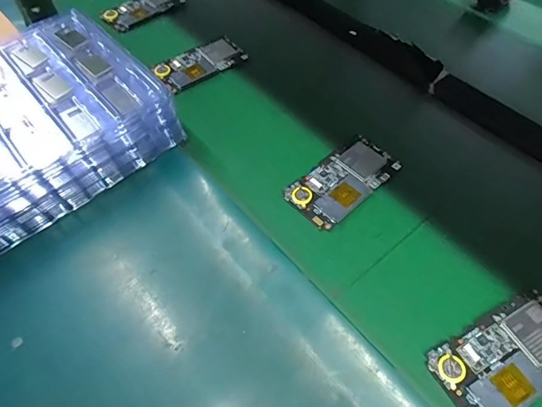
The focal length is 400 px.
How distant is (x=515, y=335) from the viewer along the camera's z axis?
0.32m

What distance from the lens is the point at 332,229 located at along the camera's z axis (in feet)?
1.28

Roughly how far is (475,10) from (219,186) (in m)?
0.52

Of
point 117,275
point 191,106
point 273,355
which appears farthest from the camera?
point 191,106

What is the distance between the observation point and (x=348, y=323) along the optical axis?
0.33m

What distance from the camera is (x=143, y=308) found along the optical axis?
346 millimetres

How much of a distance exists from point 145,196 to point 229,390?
0.712 ft

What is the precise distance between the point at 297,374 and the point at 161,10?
1.851 feet

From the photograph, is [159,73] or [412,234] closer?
[412,234]

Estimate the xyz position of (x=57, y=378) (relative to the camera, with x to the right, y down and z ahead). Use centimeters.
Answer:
(-16.9, 13.9, 31.6)

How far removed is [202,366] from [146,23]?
51.6 cm

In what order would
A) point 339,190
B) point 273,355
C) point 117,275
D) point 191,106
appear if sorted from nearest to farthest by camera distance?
point 273,355 < point 117,275 < point 339,190 < point 191,106

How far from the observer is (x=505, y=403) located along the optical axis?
293 mm

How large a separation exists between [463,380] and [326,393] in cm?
10.8

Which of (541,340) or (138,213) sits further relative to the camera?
(138,213)

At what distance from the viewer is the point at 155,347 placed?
32.8 cm

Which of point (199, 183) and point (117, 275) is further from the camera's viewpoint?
point (199, 183)

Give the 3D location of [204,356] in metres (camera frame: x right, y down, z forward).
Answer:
(-0.054, 0.124, 0.322)

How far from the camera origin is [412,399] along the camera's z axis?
11.56 inches

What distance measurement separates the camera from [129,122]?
1.255 ft

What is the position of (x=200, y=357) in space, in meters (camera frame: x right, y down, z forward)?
(-0.057, 0.125, 0.321)

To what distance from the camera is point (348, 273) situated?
1.192ft

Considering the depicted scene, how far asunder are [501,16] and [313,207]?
0.49 m
